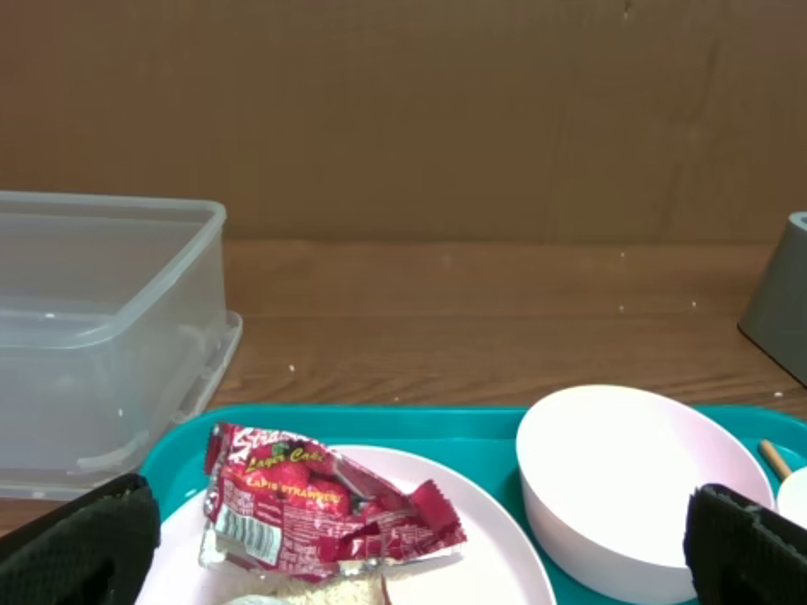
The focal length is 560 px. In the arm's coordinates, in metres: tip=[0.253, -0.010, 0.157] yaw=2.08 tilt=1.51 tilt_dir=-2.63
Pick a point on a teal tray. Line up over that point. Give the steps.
Teal tray: pixel (462, 436)
Spot straight below the gripper: below the image
Gap right in the image: about 0.033 m
Gap up in the image: about 0.196 m
Image right, in the arm's axes = (cos(yaw), sin(yaw)) = (cos(2.08), sin(2.08)) = (-0.487, 0.873)
Image up, in the arm's axes = (-sin(yaw), cos(yaw)) = (-0.873, -0.487)
Move = gap right * image right + gap up * image up = 0.033 * (-0.487, 0.873) + 0.196 * (-0.873, -0.487) = (-0.187, -0.067) m
New position = tip + move = (0.253, -0.010) + (-0.187, -0.067) = (0.066, -0.077) m
Distance to move = sqrt((-0.187)^2 + (-0.067)^2) = 0.199 m
Lined up to begin with (within 0.02 m)? 0.199 >= 0.02, so no
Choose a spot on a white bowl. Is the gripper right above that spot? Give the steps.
White bowl: pixel (621, 450)
Spot straight below the gripper: below the image
Gap right in the image: about 0.122 m
Gap up in the image: about 0.173 m
Image right, in the arm's axes = (cos(yaw), sin(yaw)) = (cos(2.08), sin(2.08)) = (-0.487, 0.873)
Image up, in the arm's axes = (-sin(yaw), cos(yaw)) = (-0.873, -0.487)
Move = gap right * image right + gap up * image up = 0.122 * (-0.487, 0.873) + 0.173 * (-0.873, -0.487) = (-0.210, 0.022) m
New position = tip + move = (0.253, -0.010) + (-0.210, 0.022) = (0.043, 0.012) m
Distance to move = sqrt((-0.210)^2 + 0.022^2) = 0.211 m
Lined up (within 0.02 m)? 0.211 >= 0.02, so no
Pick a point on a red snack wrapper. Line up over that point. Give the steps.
Red snack wrapper: pixel (306, 513)
Spot straight below the gripper: below the image
Gap right in the image: about -0.048 m
Gap up in the image: about 0.117 m
Image right, in the arm's axes = (cos(yaw), sin(yaw)) = (cos(2.08), sin(2.08)) = (-0.487, 0.873)
Image up, in the arm's axes = (-sin(yaw), cos(yaw)) = (-0.873, -0.487)
Move = gap right * image right + gap up * image up = -0.048 * (-0.487, 0.873) + 0.117 * (-0.873, -0.487) = (-0.079, -0.099) m
New position = tip + move = (0.253, -0.010) + (-0.079, -0.099) = (0.174, -0.109) m
Distance to move = sqrt((-0.079)^2 + (-0.099)^2) = 0.127 m
Lined up to begin with (within 0.02 m)? 0.127 >= 0.02, so no
